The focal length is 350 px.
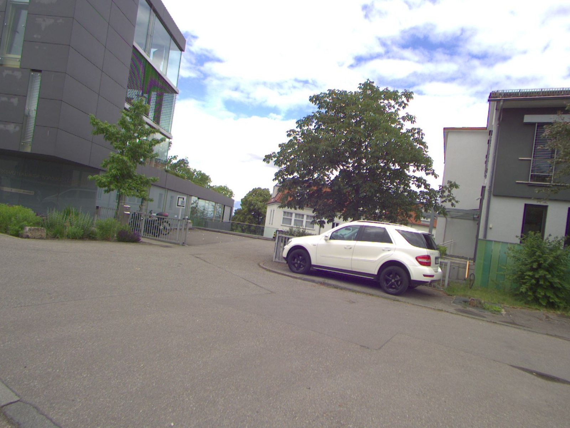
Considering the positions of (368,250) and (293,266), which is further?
(293,266)

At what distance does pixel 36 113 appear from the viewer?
1464 cm

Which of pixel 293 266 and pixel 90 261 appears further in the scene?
pixel 293 266

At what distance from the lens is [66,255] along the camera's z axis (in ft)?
28.0

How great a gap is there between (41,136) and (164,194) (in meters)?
11.9

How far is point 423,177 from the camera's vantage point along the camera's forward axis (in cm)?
1303

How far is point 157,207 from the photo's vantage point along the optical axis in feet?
83.0

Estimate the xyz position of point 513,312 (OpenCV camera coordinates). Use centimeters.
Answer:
(573, 238, 844)

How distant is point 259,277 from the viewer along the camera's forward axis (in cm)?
943

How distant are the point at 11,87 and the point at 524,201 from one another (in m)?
21.4

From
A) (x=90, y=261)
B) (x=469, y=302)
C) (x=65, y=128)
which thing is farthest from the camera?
(x=65, y=128)

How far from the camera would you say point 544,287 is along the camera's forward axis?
9.65 metres

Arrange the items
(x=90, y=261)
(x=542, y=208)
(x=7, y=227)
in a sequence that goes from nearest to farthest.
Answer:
1. (x=90, y=261)
2. (x=7, y=227)
3. (x=542, y=208)

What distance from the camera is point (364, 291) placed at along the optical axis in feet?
29.1

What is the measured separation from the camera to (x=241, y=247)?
770 inches

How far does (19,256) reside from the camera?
756 centimetres

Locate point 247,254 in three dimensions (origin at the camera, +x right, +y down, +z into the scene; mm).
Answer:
(-1653, 1746, 15911)

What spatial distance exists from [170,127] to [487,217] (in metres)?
20.8

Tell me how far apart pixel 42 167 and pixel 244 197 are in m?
54.9

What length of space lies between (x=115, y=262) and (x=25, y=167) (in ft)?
44.3

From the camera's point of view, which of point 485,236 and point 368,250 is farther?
point 485,236

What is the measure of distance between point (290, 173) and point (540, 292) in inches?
387

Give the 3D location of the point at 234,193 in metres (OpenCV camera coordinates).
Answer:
(-10.73, -4.27, 75.85)
